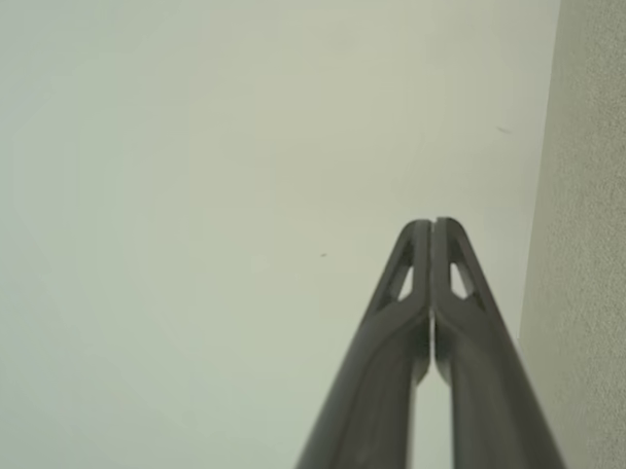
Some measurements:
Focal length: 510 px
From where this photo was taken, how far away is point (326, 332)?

82.2 cm.

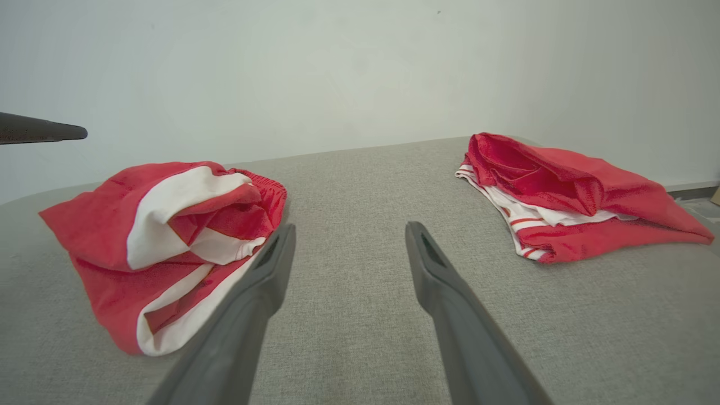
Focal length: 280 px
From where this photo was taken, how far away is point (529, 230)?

24.1 cm.

